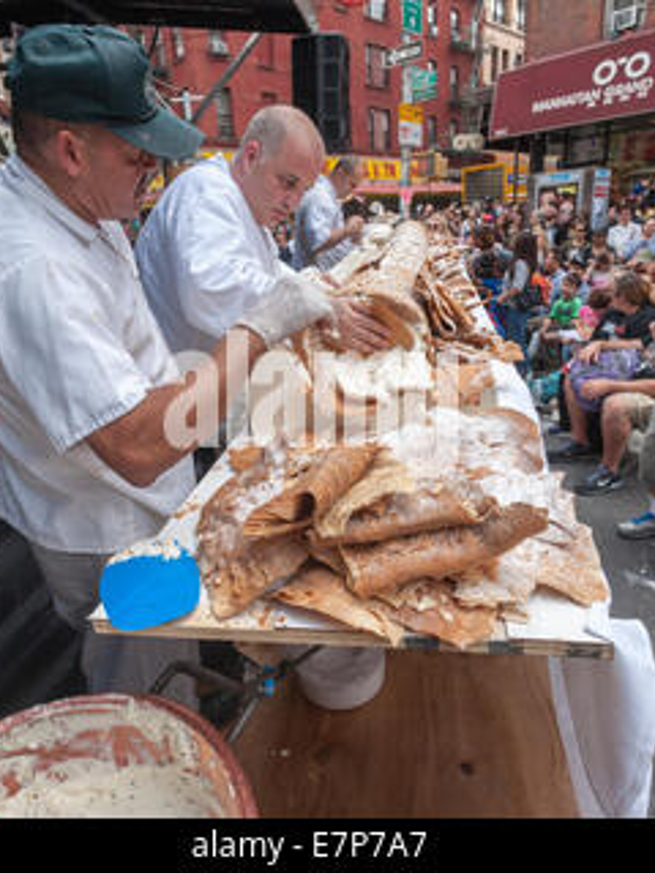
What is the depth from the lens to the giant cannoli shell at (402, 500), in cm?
113.7
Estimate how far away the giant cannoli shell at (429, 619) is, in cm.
109.1
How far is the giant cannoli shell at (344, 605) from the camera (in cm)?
110.4
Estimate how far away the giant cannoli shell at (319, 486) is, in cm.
113.7
